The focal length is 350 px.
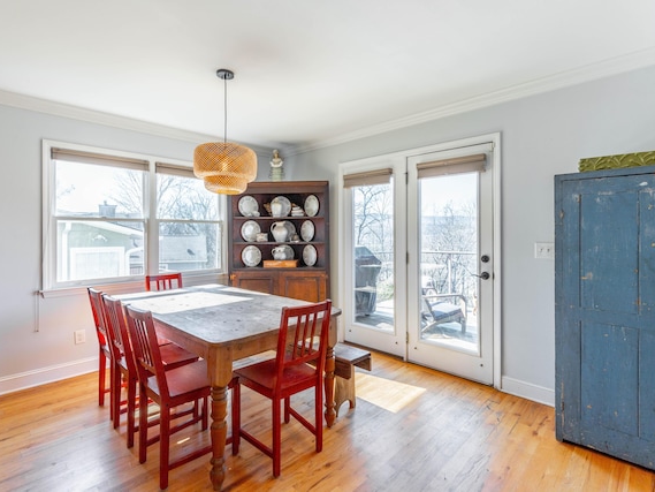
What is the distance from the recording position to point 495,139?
282 cm

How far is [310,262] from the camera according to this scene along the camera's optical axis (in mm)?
4216

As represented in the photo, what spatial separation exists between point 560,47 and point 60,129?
3952 millimetres

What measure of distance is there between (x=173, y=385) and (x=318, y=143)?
127 inches

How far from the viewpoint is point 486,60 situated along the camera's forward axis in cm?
231

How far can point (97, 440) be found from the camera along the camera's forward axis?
2193 millimetres

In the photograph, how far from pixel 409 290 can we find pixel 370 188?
1.18 meters

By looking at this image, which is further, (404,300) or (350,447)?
(404,300)

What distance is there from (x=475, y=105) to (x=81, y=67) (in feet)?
9.77

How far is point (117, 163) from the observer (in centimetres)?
348

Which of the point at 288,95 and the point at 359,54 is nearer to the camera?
the point at 359,54

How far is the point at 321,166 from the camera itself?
433cm

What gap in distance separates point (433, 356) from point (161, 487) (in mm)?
2375

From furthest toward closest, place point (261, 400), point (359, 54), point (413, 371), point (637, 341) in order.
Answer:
point (413, 371) → point (261, 400) → point (359, 54) → point (637, 341)

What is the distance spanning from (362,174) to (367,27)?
1.91 metres

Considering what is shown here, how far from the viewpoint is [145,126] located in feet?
11.9

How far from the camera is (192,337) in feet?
5.95

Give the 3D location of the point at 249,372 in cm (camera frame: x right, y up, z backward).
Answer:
(-46, -74, -207)

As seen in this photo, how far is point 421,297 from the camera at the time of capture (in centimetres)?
339

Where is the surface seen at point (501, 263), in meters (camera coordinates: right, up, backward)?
(1.41, -0.14, -2.82)

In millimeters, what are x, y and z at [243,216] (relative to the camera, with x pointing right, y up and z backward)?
(-1012, 362, -4262)

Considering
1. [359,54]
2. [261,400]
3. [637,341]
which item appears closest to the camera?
[637,341]

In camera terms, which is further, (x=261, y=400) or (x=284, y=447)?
(x=261, y=400)
